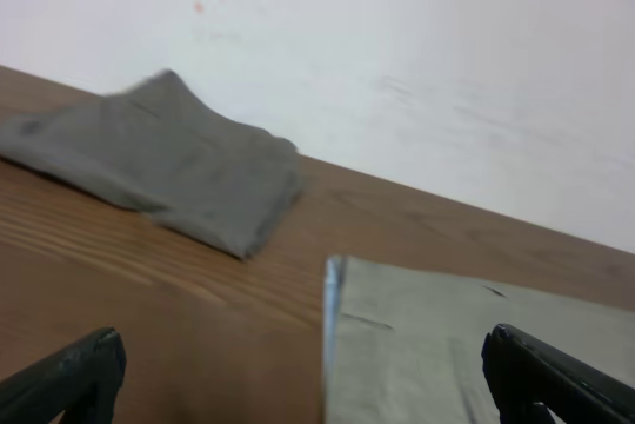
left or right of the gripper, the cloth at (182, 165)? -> Left
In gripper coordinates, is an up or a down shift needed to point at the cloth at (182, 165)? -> Down
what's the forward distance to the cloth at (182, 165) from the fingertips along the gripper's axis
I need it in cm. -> 33.3cm
